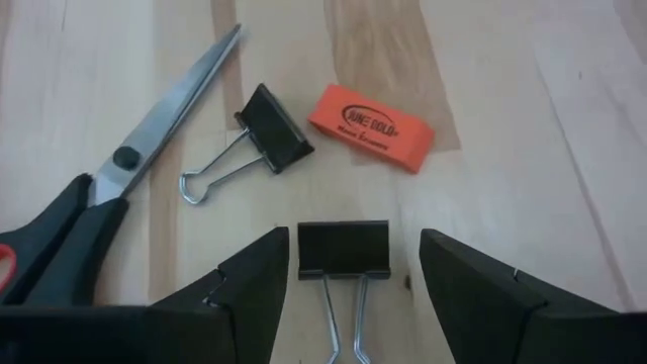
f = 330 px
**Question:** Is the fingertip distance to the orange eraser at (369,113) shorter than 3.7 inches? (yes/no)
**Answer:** Yes.

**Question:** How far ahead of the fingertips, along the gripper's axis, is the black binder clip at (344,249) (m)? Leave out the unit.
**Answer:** 0.006

